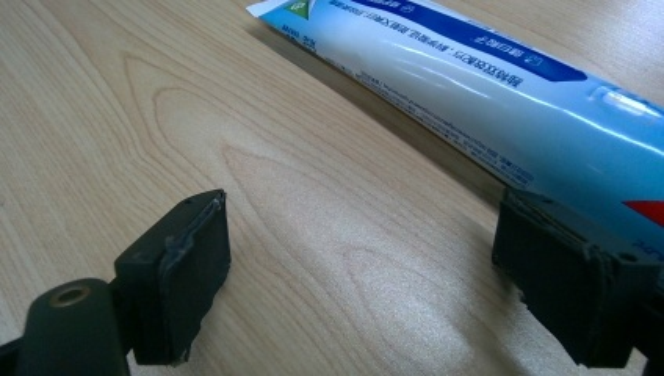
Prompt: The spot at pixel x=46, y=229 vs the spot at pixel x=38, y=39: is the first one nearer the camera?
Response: Yep.

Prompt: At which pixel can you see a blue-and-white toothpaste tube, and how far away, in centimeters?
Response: x=484, y=94, 9.8 centimeters

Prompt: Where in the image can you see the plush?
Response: No plush visible.

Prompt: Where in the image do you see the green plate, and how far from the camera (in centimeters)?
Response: Green plate not found.

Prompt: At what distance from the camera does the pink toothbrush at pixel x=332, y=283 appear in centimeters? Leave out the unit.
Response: Pink toothbrush not visible.

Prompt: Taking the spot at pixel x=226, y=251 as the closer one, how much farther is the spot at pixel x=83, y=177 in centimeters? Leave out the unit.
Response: 2.4

